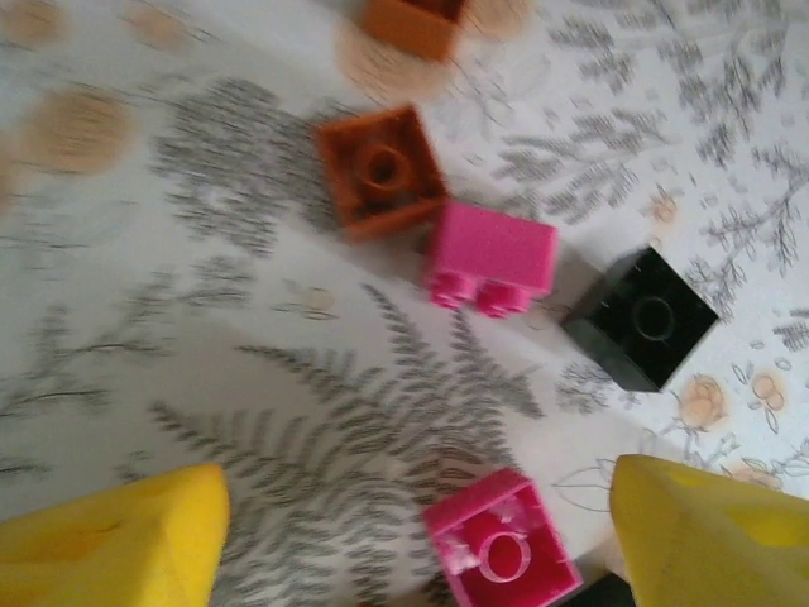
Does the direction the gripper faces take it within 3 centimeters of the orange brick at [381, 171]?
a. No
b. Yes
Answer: a
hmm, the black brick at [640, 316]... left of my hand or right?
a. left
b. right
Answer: b
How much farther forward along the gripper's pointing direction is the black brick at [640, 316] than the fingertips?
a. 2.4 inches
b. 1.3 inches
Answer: a
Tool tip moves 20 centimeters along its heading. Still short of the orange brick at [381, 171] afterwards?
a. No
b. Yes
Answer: a
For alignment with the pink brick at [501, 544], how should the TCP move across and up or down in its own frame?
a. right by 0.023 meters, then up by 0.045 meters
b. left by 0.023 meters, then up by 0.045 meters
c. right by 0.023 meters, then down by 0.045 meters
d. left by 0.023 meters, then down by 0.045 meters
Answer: c
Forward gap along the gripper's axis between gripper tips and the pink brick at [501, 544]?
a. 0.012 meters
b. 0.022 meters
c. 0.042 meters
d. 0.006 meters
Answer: b
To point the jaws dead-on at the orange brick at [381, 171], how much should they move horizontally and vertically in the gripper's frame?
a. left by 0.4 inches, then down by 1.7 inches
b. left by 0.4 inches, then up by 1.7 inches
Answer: b
